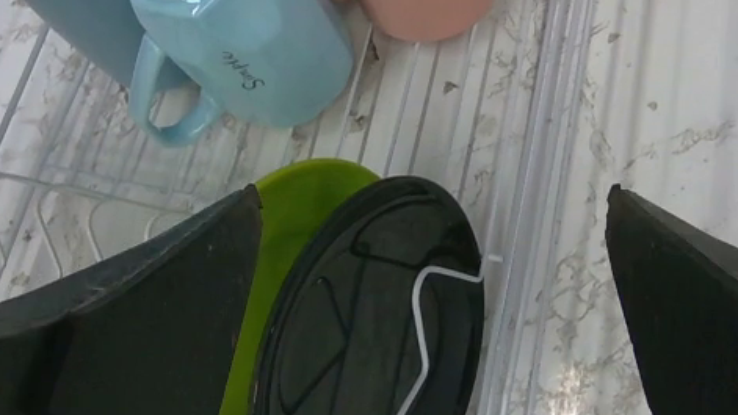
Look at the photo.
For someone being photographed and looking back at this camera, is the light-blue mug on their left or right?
right
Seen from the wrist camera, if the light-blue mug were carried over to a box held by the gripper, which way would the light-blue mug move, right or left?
right
